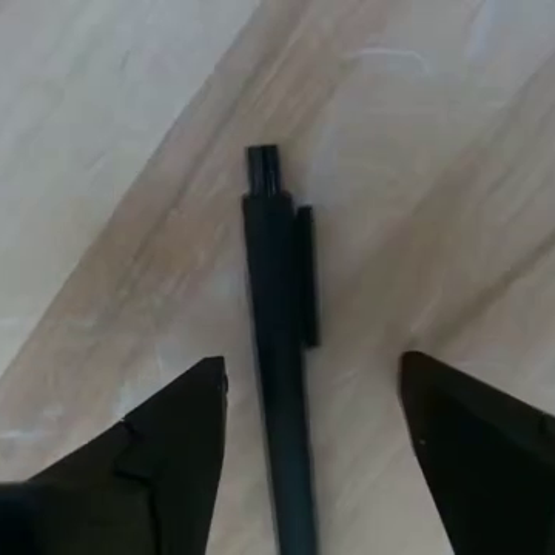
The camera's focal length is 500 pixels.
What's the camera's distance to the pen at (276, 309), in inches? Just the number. 4.4
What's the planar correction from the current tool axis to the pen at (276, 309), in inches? left: 0.3, up: 0.5
